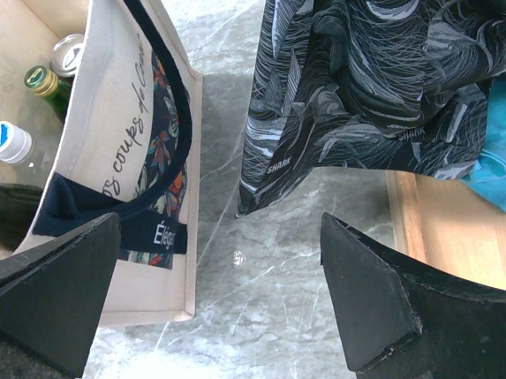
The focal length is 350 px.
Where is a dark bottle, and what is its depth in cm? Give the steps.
Location: (41, 79)
Edges: (44, 98), (61, 80)
Apparent size = sqrt((61 - 44)**2 + (98 - 80)**2) = 25 px
True size ~ 2.4 cm
Depth = focal length * true size / apparent size = 350 * 2.4 / 25 = 33.6 cm
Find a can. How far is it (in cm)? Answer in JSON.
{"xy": [67, 50], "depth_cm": 38.4}
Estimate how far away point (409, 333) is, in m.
0.07
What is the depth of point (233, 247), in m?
0.42
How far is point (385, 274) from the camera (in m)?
0.09
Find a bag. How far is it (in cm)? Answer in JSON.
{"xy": [128, 159], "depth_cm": 28.0}
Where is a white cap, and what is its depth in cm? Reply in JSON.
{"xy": [6, 141], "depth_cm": 27.9}
